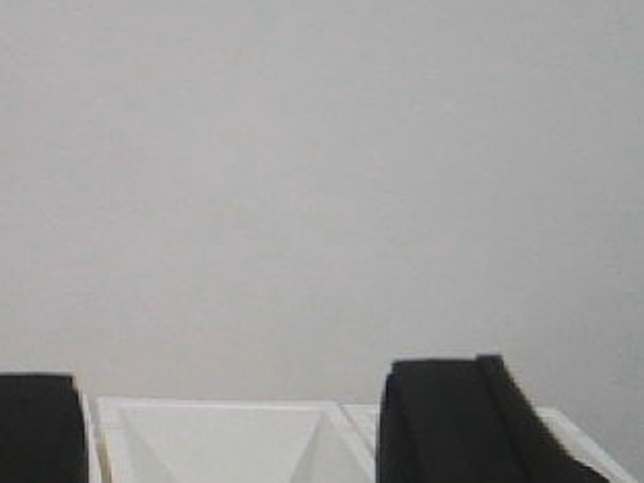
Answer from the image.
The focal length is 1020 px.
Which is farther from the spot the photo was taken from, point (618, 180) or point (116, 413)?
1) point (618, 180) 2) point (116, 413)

1

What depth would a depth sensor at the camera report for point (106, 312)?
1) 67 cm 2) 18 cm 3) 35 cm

1

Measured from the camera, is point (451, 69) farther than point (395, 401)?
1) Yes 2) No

1

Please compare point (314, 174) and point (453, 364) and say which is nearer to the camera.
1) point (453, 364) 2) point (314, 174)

1

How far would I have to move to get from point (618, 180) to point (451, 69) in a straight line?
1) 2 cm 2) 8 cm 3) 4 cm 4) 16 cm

4

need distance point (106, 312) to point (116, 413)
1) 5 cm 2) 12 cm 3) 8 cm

3

